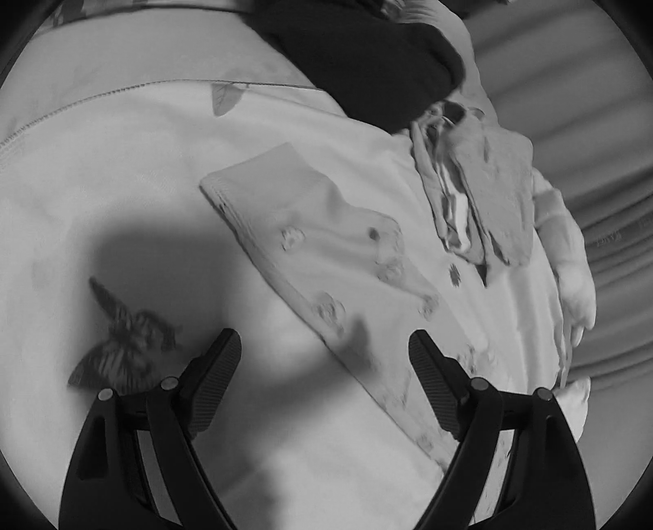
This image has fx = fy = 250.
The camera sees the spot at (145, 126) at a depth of 10.2 cm.
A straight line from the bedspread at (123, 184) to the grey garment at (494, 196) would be 39.3 cm long.
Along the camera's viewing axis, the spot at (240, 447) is 9.3 cm out.
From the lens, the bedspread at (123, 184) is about 9.1 cm away.
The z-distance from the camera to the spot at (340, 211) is 17.4 cm.
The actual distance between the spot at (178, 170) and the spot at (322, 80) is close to 17.6 cm.
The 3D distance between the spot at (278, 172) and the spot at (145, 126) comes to 9.4 cm.
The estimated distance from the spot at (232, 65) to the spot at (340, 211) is 16.5 cm.
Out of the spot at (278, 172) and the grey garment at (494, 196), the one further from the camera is the grey garment at (494, 196).
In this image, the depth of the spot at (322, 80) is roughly 20.0 cm.
